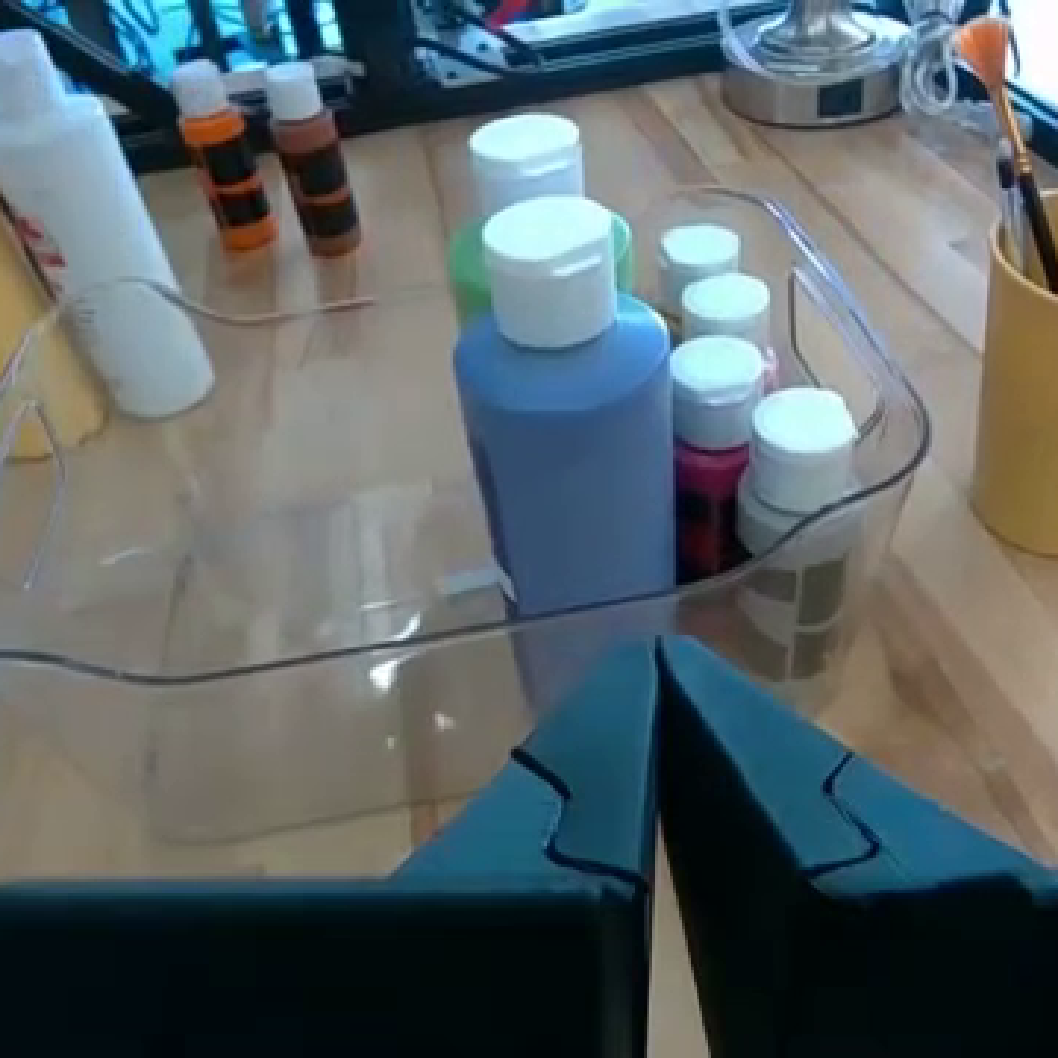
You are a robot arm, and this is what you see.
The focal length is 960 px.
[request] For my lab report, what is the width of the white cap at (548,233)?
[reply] 2.5 centimeters
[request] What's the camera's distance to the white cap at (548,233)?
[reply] 19.4 centimeters
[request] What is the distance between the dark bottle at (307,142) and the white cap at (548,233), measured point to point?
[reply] 38.3 centimeters
